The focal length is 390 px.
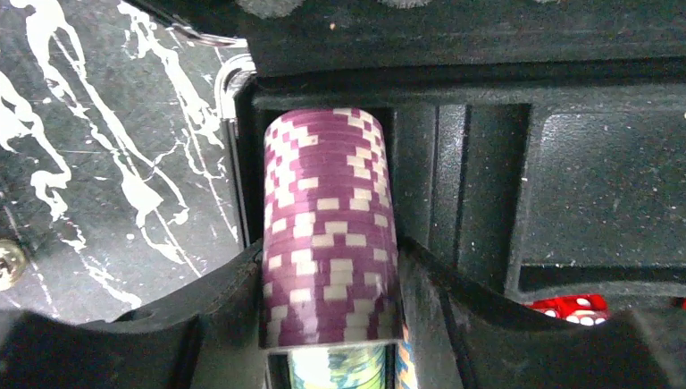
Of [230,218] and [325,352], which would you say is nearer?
[325,352]

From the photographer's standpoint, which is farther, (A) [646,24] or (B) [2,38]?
(B) [2,38]

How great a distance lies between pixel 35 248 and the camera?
0.184 meters

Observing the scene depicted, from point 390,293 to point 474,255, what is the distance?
6.0 centimetres

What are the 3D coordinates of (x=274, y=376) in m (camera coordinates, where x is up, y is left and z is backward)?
(-0.075, 0.028, -0.159)

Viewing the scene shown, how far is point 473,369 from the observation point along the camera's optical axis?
0.064m

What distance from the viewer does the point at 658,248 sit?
6.09 inches

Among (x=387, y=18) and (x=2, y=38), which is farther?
(x=2, y=38)

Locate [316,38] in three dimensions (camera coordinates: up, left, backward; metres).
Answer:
(0.042, 0.007, -0.103)

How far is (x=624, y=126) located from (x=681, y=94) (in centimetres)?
4.3

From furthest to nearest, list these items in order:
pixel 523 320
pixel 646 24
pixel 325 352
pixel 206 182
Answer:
pixel 206 182 → pixel 325 352 → pixel 646 24 → pixel 523 320

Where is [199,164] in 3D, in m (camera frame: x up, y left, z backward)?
(0.012, 0.060, -0.163)

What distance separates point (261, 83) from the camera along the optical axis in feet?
0.379

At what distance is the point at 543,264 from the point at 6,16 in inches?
9.18

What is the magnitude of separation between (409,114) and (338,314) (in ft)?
0.232

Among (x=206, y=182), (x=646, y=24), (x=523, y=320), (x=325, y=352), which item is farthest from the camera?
(x=206, y=182)

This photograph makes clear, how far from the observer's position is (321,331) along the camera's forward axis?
3.87 inches

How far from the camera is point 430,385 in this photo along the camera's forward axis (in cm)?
9.4

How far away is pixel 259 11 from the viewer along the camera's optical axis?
9.8cm

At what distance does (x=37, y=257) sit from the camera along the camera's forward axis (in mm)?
186

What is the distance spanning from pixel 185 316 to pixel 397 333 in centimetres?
6.2

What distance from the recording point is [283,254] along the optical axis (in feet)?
0.354

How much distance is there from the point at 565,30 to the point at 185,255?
6.69 inches
